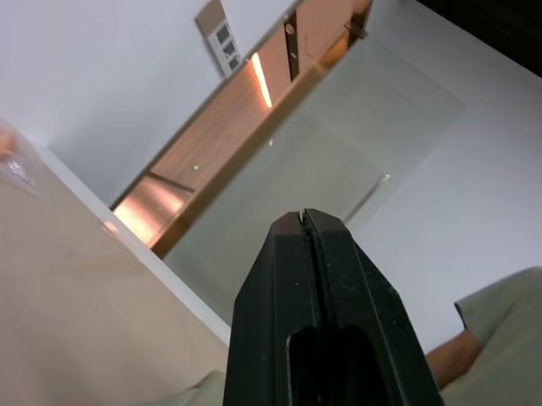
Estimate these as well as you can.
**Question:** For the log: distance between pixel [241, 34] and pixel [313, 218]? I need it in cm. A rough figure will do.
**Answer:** Just about 105 cm.

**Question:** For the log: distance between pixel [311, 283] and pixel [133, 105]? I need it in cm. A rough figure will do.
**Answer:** Just about 101 cm.

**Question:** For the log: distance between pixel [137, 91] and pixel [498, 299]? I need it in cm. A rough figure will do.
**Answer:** Just about 104 cm.

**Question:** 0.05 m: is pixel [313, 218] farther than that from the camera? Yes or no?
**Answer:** Yes.

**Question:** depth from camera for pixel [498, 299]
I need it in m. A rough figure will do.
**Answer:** Its depth is about 0.78 m.

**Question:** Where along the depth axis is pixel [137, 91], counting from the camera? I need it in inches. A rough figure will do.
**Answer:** Approximately 36 in.

